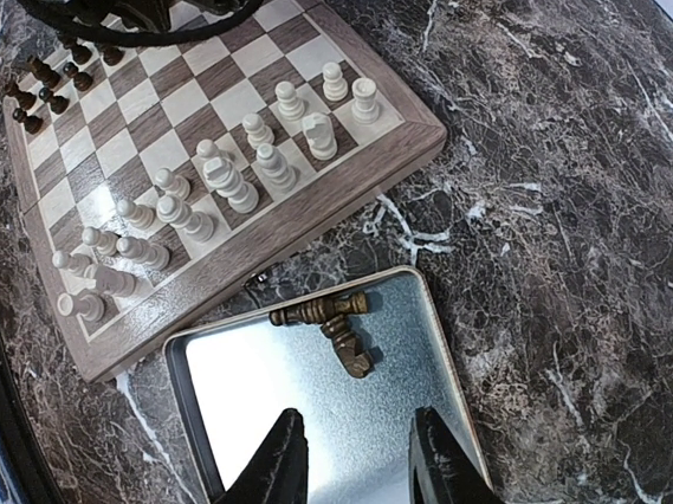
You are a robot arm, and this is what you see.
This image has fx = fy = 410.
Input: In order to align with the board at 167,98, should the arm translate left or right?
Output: left
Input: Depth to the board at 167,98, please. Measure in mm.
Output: 260 millimetres
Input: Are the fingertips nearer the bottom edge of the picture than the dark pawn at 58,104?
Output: yes
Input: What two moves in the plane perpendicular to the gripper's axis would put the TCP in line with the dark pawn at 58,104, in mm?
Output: left by 242 millimetres, up by 61 millimetres
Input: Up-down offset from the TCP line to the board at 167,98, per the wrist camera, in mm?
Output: up by 54 millimetres
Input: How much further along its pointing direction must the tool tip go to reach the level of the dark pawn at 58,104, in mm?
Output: 209 millimetres
